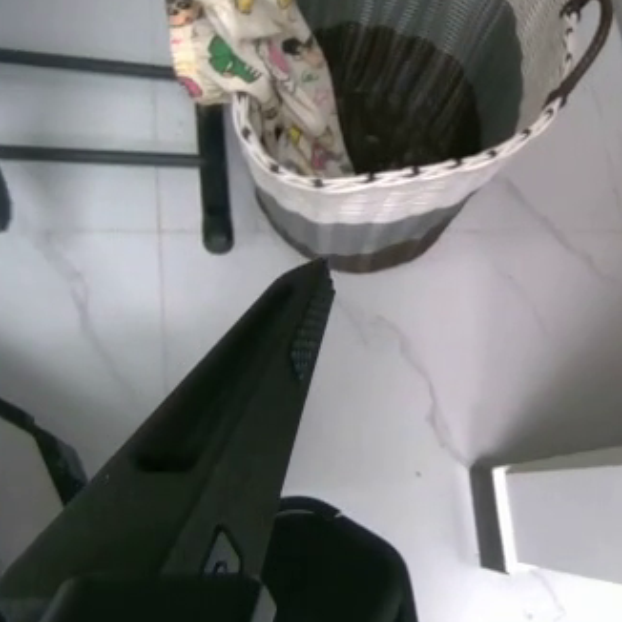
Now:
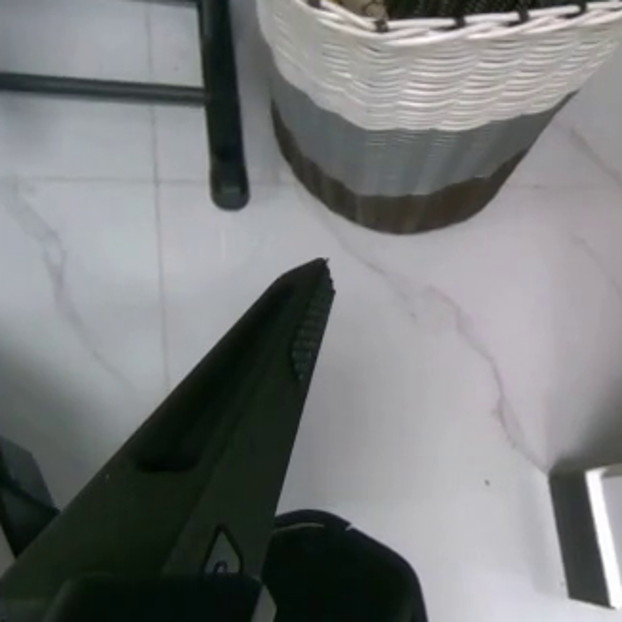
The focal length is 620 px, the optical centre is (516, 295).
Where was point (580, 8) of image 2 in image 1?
[457, 162]
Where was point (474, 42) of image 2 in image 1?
[384, 188]
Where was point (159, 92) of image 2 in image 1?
[162, 159]
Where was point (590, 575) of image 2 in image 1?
[495, 549]
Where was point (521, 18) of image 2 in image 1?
[415, 172]
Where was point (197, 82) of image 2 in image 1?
[193, 150]
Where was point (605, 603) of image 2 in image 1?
[503, 571]
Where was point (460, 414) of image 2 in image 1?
[400, 420]
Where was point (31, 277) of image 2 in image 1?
[62, 310]
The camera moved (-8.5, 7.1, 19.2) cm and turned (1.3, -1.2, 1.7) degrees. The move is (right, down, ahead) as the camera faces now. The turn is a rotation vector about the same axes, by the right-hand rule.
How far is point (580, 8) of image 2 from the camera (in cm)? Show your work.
In image 1: (457, 162)
Lens distortion: small
With the camera's turn undone = (457, 162) rotated by (-1.3, 1.2, -1.7) degrees = (467, 178)
Parallax in y = 178 − 8 = 170 px
Pixels from centre = 178 − 295 = -117 px
Depth = (focal length × move down − pixels from centre × move ahead) ÷ parallax = (620 × 7.1 − (-117) × 19.2) ÷ 170 = (4402 − (-2246.4)) ÷ 170 = 6648.4 ÷ 170 = 39.1 cm
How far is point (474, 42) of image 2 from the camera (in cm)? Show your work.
In image 1: (384, 188)
Lens distortion: small
With the camera's turn undone = (384, 188) rotated by (-1.3, 1.2, -1.7) degrees = (395, 207)
Parallax in y = 207 − 42 = 165 px
Pixels from centre = 207 − 295 = -88 px
Depth = (focal length × move down − pixels from centre × move ahead) ÷ parallax = (620 × 7.1 − (-88) × 19.2) ÷ 165 = (4402 − (-1689.6)) ÷ 165 = 6091.6 ÷ 165 = 36.9 cm
